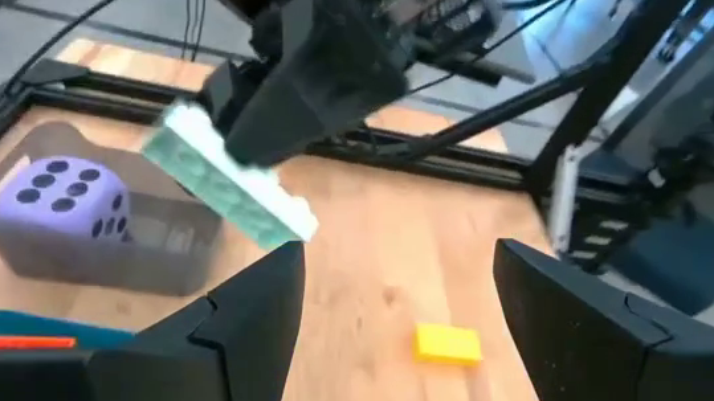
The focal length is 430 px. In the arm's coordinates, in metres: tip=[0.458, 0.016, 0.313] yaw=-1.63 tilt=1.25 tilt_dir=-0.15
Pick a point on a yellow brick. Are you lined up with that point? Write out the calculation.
Yellow brick: at (447, 344)
Spot straight below the gripper: below the image
Offset right in the image ~ 0.157 m
Offset up in the image ~ 0.158 m
Image right, in the arm's axes = (cos(yaw), sin(yaw)) = (cos(-1.63), sin(-1.63)) = (-0.059, -0.998)
Image up, in the arm's axes = (-sin(yaw), cos(yaw)) = (0.998, -0.059)
Move = offset right * image right + offset up * image up = 0.157 * (-0.059, -0.998) + 0.158 * (0.998, -0.059) = (0.148, -0.166) m
New position = tip + move = (0.458, 0.016) + (0.148, -0.166) = (0.606, -0.150) m
Distance to move = sqrt(0.148**2 + (-0.166)**2) = 0.222 m
Lined up (within 0.02 m)? 0.222 >= 0.02, so no
